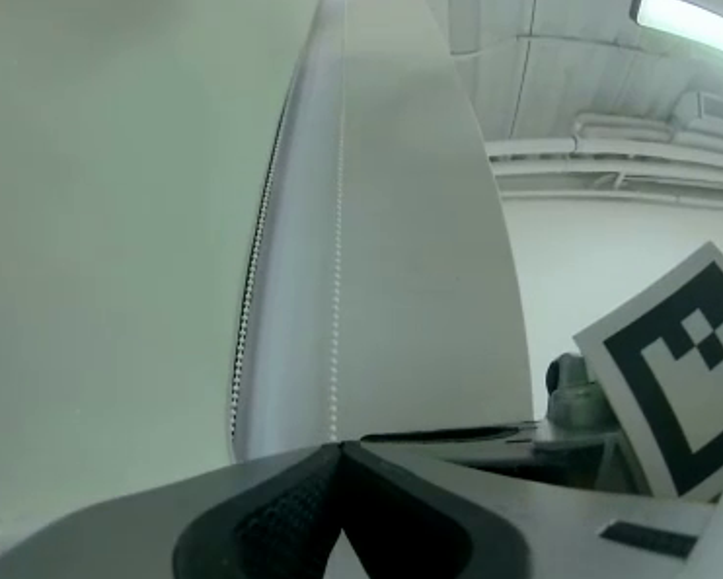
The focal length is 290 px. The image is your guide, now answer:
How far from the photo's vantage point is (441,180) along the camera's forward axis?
0.846 feet

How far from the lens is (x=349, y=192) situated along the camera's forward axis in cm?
27.6

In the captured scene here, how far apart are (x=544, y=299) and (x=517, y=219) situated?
590 mm

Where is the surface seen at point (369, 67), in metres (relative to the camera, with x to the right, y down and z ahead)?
(0.016, -0.305, 0.354)

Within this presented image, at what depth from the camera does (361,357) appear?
216 millimetres

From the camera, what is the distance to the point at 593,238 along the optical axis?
5.741ft

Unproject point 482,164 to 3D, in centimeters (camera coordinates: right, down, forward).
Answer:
(11.2, -11.5, 25.5)

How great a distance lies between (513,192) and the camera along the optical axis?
1.91 metres

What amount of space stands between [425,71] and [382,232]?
249 millimetres

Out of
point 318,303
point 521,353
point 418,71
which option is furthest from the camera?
point 418,71

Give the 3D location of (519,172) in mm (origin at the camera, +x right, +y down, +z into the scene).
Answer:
(990, -731, 1687)

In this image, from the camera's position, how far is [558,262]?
1.74 meters

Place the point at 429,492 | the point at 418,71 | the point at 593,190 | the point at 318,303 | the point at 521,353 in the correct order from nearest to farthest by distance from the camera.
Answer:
the point at 429,492 < the point at 521,353 < the point at 318,303 < the point at 418,71 < the point at 593,190

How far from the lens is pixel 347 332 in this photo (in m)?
0.23

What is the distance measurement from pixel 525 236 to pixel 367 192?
1935mm

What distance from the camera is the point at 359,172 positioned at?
0.926ft

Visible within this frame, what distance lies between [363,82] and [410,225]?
237 mm

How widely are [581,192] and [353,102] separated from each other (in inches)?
86.29

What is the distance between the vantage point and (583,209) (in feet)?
6.04

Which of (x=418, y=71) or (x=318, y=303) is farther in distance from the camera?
(x=418, y=71)

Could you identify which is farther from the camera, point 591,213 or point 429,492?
point 591,213

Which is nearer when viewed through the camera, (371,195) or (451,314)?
(451,314)

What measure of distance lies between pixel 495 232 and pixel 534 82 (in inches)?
77.64
